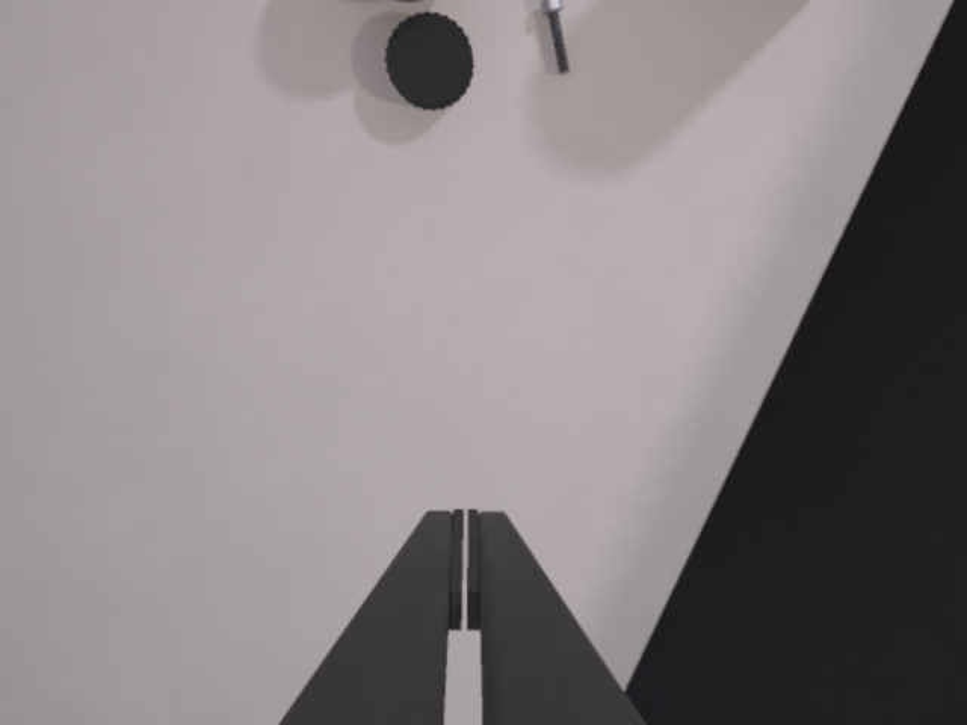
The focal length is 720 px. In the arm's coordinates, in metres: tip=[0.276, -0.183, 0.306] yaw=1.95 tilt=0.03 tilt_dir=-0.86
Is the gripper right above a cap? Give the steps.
Cap: at (429, 61)
Going straight down, the gripper lands at: (481, 338)
Offset right in the image ≈ -0.027 m
Offset up in the image ≈ 0.142 m
Image right, in the arm's axes = (cos(yaw), sin(yaw)) = (cos(1.95), sin(1.95)) = (-0.370, 0.929)
Image up, in the arm's axes = (-sin(yaw), cos(yaw)) = (-0.929, -0.370)
Move = offset right * image right + offset up * image up = -0.027 * (-0.370, 0.929) + 0.142 * (-0.929, -0.370) = (-0.122, -0.078) m
Goal = tip + move = (0.276, -0.183) + (-0.122, -0.078) = (0.154, -0.261) m
Length of the move = sqrt((-0.122)^2 + (-0.078)^2) = 0.145 m
Lined up (within 0.02 m)? 0.145 >= 0.02, so no
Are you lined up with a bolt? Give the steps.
Bolt: at (556, 32)
Going straight down, the gripper lands at: (481, 338)
Offset right in the image ≈ 0.035 m
Offset up in the image ≈ 0.159 m
Image right, in the arm's axes = (cos(yaw), sin(yaw)) = (cos(1.95), sin(1.95)) = (-0.370, 0.929)
Image up, in the arm's axes = (-sin(yaw), cos(yaw)) = (-0.929, -0.370)
Move = offset right * image right + offset up * image up = 0.035 * (-0.370, 0.929) + 0.159 * (-0.929, -0.370) = (-0.161, -0.026) m
Goal = tip + move = (0.276, -0.183) + (-0.161, -0.026) = (0.115, -0.209) m
Length of the move = sqrt((-0.161)^2 + (-0.026)^2) = 0.163 m
Lined up (within 0.02 m)? 0.163 >= 0.02, so no
